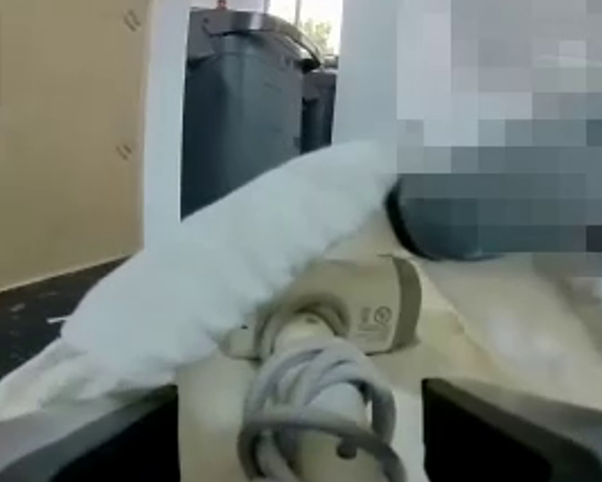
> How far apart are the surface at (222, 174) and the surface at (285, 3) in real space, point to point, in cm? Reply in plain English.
The segment joining the surface at (222, 174) and the surface at (285, 3) has a length of 487.6 cm.
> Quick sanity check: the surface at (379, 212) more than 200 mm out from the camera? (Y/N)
N
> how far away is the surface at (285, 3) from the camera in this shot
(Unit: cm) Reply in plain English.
The surface at (285, 3) appears at a camera distance of 434.7 cm.
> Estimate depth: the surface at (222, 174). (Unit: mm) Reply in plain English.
Measured from the camera, the surface at (222, 174) is 821 mm away.
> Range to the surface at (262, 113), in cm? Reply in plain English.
The surface at (262, 113) sits 89.0 cm from the camera.
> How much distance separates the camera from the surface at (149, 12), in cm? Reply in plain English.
Looking through the camera, the surface at (149, 12) is about 25.7 cm away.
